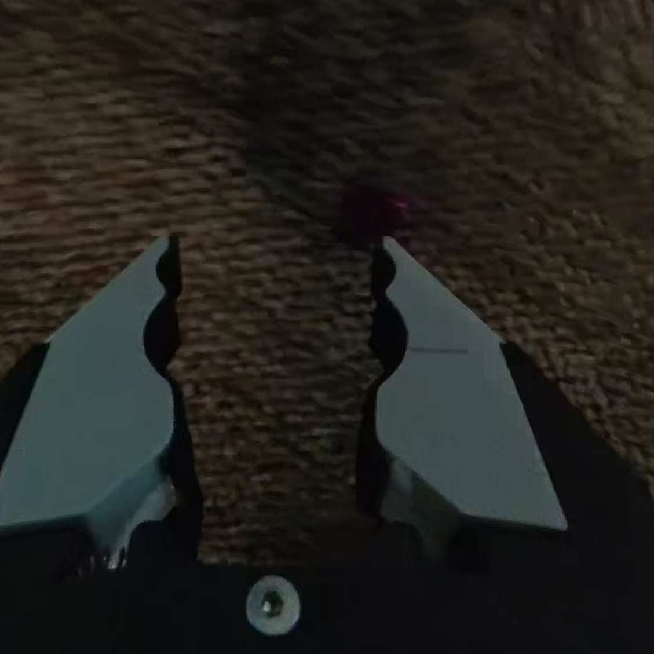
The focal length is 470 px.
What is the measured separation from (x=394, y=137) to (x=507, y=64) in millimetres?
56

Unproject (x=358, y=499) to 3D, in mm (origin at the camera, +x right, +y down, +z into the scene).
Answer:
(12, 77, 225)

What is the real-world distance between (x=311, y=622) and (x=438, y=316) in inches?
2.56

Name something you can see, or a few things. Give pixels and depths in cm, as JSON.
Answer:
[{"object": "blurred purple cube", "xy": [375, 210], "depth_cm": 20.4}]

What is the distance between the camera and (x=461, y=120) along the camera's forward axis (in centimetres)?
20.1

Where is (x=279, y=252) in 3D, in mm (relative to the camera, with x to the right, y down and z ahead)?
(-23, -35, 207)

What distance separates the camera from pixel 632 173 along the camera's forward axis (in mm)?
207

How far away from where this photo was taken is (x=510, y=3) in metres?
0.19

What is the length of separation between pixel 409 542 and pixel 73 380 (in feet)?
0.20

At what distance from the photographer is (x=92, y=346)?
0.09 meters

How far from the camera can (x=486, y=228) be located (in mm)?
209

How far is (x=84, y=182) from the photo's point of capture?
19.7 centimetres

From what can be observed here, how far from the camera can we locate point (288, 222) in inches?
8.07

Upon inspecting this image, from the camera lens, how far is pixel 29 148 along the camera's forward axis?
0.19 metres
